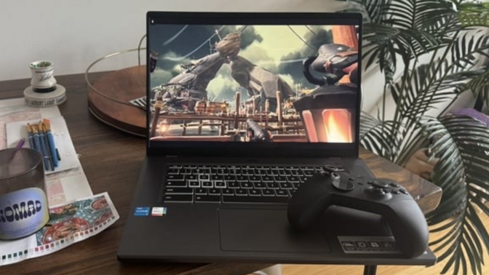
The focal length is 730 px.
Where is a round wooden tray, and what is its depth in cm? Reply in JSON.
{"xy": [118, 99], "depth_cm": 122.0}
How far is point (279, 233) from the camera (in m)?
0.903
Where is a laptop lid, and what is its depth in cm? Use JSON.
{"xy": [254, 84], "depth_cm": 108.1}
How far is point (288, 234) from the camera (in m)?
0.901
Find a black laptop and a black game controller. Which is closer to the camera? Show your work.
Black laptop: pixel (244, 134), depth ~ 106.9 cm
Black game controller: pixel (361, 200), depth ~ 88.4 cm
Comparison: 88.4 < 106.9
Answer: black game controller
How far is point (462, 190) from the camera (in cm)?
131.5
